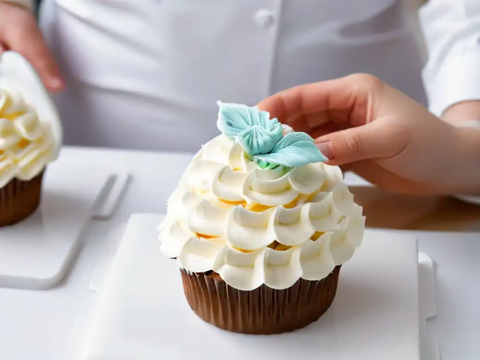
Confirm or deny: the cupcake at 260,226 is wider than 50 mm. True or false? True.
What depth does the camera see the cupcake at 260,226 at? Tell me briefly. The depth of the cupcake at 260,226 is 38.5 cm.
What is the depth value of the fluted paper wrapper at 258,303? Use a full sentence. The range from the camera to the fluted paper wrapper at 258,303 is 39.4 cm.
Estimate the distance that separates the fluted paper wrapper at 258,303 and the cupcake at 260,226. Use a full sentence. Measured in 3D, the distance from the fluted paper wrapper at 258,303 to the cupcake at 260,226 is 3.7 cm.
